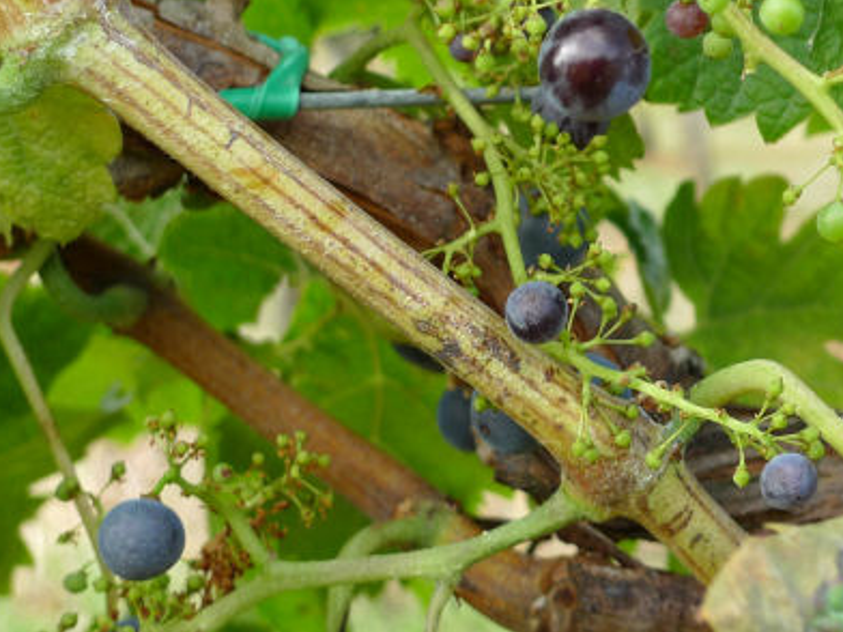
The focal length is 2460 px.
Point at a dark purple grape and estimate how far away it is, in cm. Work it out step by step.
Location: (594, 65)
Opposite edges: (538, 67), (650, 61)
Size in the image = sqrt((650 - 538)^2 + (67 - 61)^2) = 112 px
Actual size: about 1.4 cm
Depth = focal length * actual size / size in the image = 2460 * 1.4 / 112 = 30.8 cm
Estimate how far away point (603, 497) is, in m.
0.33
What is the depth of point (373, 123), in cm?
38.4
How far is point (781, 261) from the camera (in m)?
0.49
